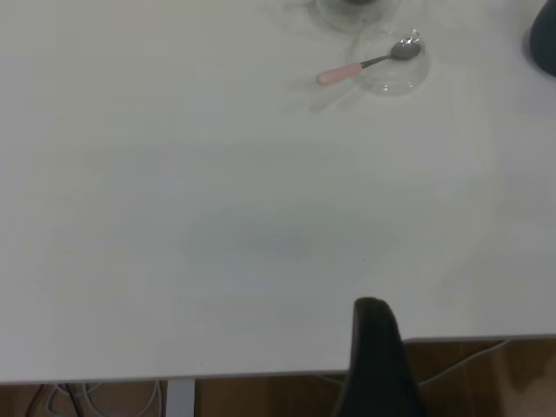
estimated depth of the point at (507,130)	0.55 m
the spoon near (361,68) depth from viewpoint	0.58 m
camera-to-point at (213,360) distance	0.45 m
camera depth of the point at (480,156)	0.54 m
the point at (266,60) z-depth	0.59 m
